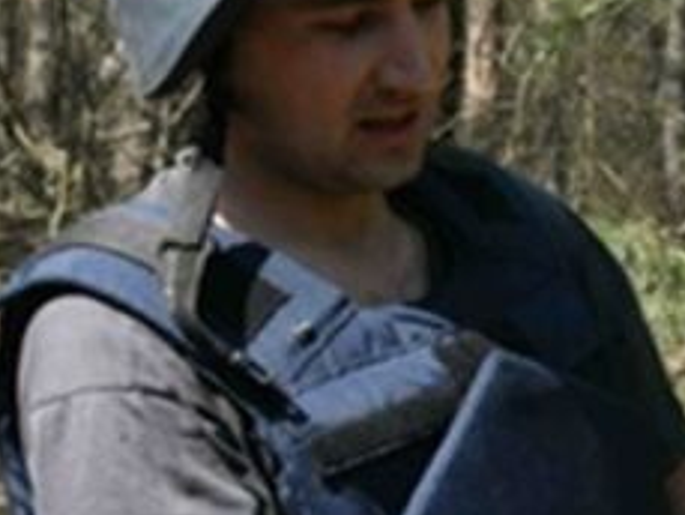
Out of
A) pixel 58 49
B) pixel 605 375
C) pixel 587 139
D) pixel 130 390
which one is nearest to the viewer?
pixel 130 390

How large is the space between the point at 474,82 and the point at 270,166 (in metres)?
11.5

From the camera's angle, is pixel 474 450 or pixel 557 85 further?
pixel 557 85

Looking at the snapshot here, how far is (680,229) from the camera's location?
17.6 feet

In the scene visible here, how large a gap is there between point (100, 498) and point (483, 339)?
412mm

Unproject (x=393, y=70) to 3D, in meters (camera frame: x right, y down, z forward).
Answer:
(0.04, -0.15, 1.93)

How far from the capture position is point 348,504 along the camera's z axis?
71.4 inches

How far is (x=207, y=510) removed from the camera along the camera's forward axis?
1724 millimetres

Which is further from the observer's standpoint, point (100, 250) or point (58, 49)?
point (58, 49)

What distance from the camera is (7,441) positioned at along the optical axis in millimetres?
1939

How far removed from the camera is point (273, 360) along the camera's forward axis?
1.85 m

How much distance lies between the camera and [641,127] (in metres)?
14.6

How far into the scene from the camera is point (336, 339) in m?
1.89

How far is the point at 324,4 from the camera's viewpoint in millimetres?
1924

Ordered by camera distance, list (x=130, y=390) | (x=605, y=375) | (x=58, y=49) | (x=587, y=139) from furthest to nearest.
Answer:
(x=587, y=139) > (x=58, y=49) > (x=605, y=375) > (x=130, y=390)

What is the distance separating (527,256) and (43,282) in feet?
1.67

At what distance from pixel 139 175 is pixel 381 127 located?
6681mm

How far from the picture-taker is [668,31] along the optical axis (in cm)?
1821

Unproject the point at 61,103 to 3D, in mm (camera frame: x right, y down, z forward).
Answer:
(-1058, -582, 8935)

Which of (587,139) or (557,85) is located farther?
(587,139)

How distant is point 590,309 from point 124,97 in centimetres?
685

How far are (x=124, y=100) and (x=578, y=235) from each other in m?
6.82

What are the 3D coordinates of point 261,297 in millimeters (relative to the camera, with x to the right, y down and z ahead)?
(-65, 33, 1887)
